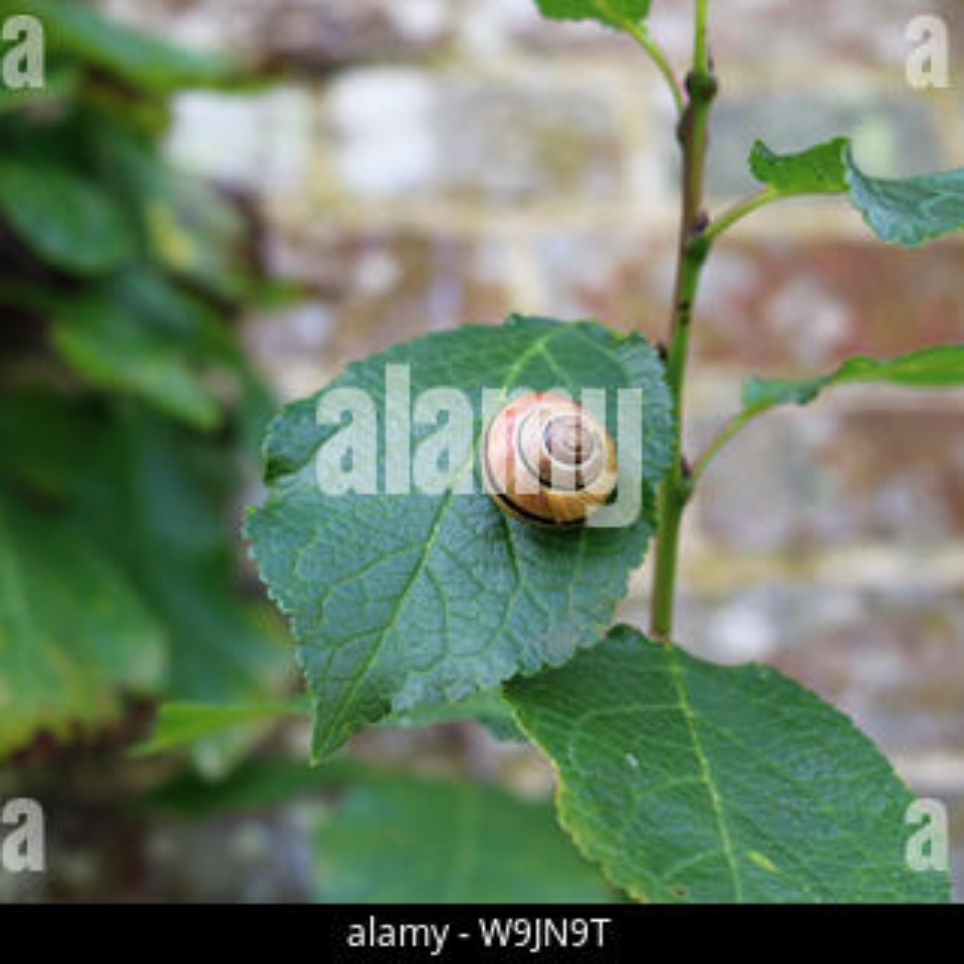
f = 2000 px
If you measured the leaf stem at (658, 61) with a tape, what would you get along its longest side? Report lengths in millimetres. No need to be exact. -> 18
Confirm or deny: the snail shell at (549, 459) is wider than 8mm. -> Yes.
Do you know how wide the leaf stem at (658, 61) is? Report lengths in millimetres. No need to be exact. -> 2
